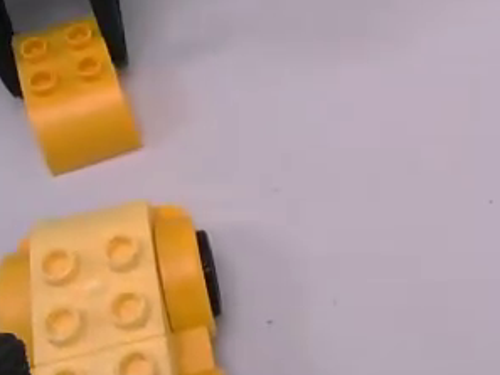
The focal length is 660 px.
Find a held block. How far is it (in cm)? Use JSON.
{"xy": [74, 98], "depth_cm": 22.8}
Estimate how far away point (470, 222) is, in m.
0.23
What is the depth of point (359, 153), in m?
0.25
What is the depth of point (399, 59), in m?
0.28
